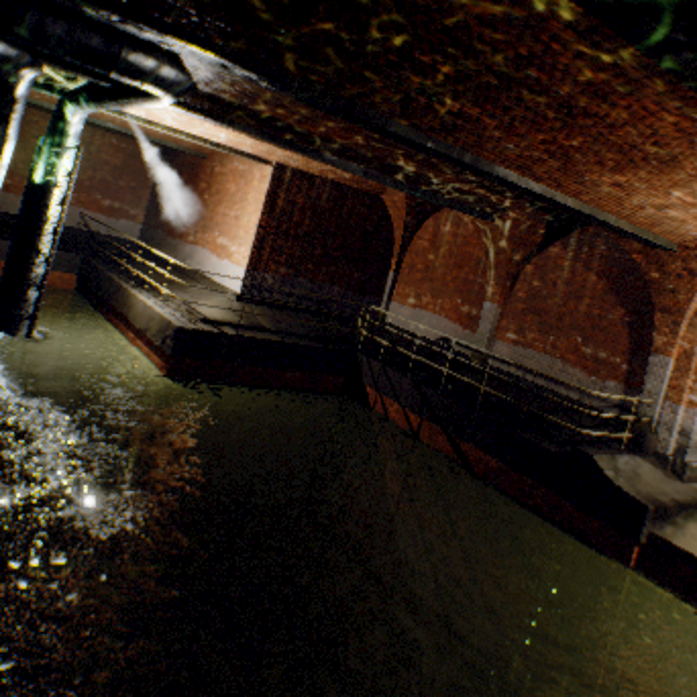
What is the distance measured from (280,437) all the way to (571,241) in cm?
891

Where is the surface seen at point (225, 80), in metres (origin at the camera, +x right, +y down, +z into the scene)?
(-1.92, -4.21, 9.95)

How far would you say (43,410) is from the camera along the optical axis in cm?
2159

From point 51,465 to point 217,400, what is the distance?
5.22m

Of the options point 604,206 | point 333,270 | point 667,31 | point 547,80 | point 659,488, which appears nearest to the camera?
point 667,31

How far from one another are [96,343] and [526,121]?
16380 mm

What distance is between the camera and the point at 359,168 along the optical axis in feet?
44.1

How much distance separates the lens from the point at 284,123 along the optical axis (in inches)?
456

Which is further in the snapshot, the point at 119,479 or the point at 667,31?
the point at 119,479

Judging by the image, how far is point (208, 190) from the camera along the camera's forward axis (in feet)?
69.5

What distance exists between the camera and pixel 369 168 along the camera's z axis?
44.2 feet

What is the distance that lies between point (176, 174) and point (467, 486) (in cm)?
1613

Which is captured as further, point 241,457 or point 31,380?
point 31,380

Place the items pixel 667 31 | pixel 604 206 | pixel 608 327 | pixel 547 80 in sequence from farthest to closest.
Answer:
1. pixel 608 327
2. pixel 604 206
3. pixel 547 80
4. pixel 667 31

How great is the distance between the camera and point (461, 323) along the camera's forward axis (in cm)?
1809

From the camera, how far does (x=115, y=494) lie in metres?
16.4

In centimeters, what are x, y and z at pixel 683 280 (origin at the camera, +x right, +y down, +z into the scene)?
(662, -135, 1222)

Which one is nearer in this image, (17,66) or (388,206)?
(17,66)

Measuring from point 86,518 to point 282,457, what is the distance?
462cm

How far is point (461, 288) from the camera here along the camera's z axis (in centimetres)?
1823

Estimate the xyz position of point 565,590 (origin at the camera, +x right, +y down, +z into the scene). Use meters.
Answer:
(3.93, 4.25, 12.05)

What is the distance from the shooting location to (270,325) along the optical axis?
58.4 ft

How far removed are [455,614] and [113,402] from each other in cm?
1015
